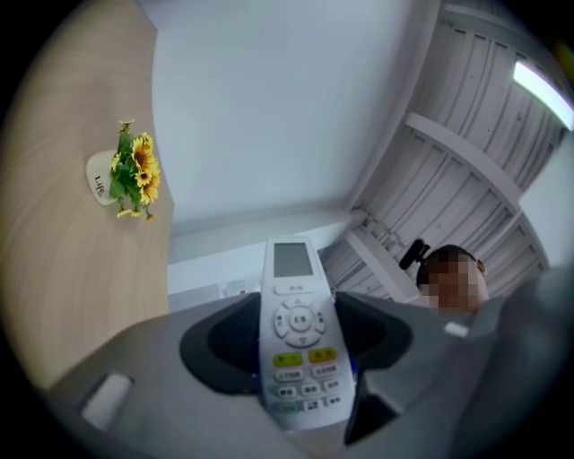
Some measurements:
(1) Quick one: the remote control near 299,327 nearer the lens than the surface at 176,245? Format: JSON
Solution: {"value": true}
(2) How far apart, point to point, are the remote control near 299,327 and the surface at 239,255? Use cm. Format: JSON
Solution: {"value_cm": 110}
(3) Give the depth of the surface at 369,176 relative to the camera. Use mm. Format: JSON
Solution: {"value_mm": 1393}
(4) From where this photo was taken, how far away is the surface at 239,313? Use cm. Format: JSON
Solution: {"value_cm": 7}
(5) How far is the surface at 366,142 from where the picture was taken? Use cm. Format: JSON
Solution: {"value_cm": 110}
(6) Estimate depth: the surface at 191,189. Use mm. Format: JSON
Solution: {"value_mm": 713}
